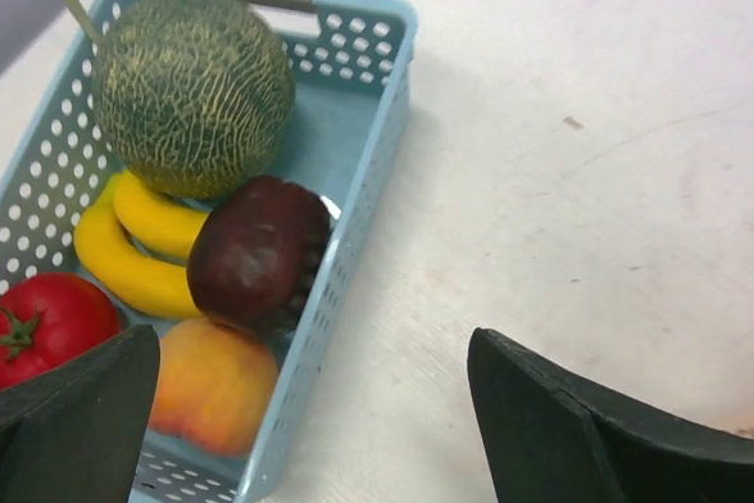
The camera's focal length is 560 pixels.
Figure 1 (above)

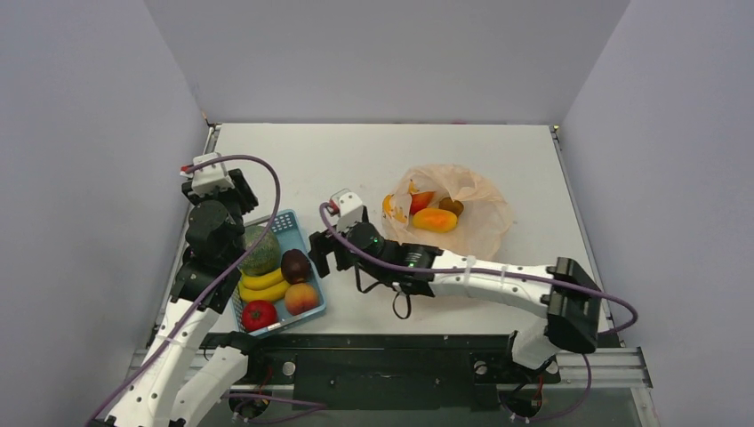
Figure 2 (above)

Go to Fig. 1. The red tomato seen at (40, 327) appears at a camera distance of 31.4 centimetres.
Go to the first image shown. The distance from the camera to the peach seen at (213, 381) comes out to 28.1 centimetres.
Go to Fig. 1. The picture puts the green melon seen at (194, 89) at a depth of 28.3 centimetres.
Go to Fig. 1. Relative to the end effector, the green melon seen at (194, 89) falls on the left.
